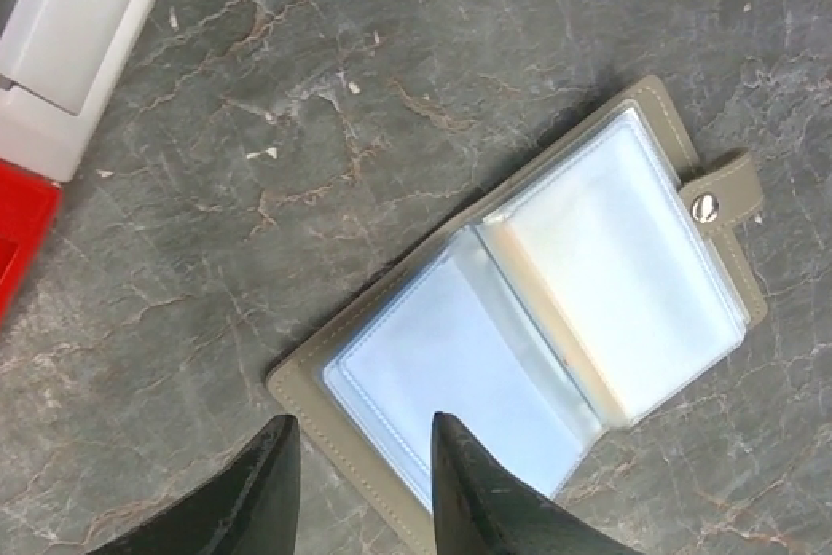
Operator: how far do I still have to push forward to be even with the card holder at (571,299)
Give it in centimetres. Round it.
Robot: Still 7 centimetres.
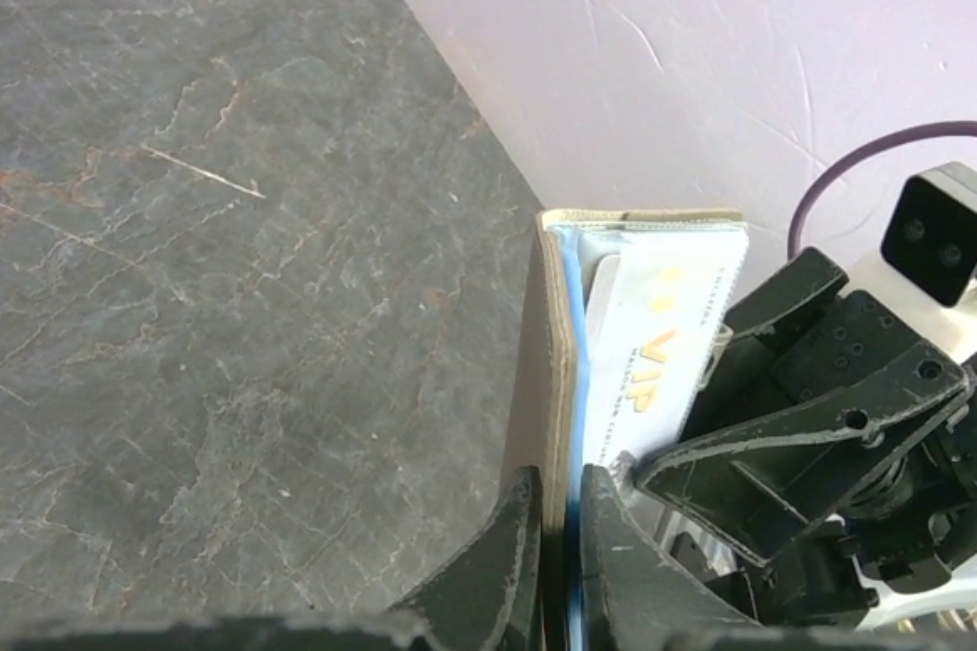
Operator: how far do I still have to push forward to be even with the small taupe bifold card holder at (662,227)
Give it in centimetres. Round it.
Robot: Still 7 centimetres.
